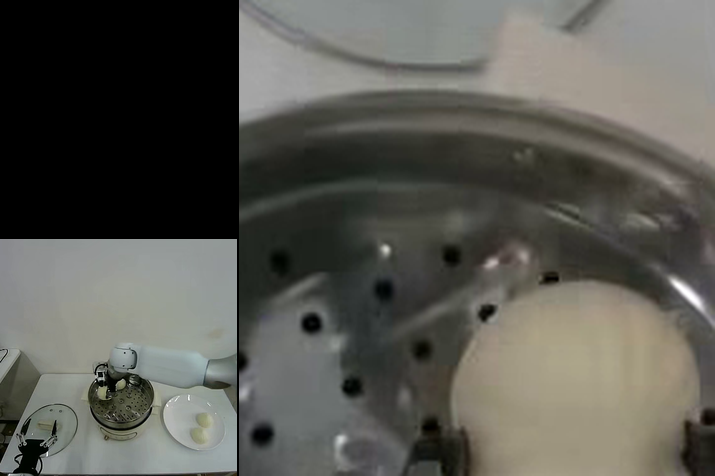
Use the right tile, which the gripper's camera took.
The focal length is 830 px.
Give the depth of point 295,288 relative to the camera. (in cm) 26.4
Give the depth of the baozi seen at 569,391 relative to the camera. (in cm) 23.0
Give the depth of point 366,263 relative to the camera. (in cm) 27.0
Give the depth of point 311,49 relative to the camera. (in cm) 42.9
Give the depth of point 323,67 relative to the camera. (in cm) 42.9
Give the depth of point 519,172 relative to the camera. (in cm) 25.6
